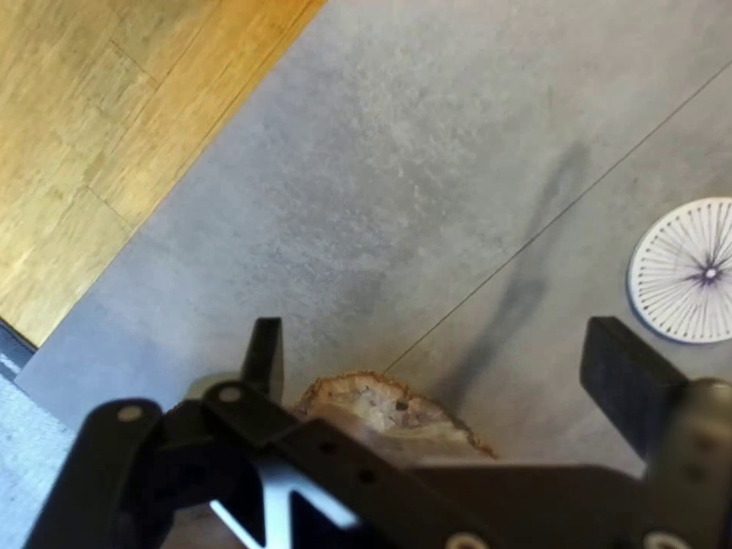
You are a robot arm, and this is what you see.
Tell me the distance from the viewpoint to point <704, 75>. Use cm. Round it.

38 centimetres

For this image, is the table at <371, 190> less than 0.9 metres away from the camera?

yes

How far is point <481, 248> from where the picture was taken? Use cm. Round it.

42 centimetres

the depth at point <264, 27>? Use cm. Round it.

112 centimetres

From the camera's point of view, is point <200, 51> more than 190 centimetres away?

no

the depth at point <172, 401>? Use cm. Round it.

48 centimetres

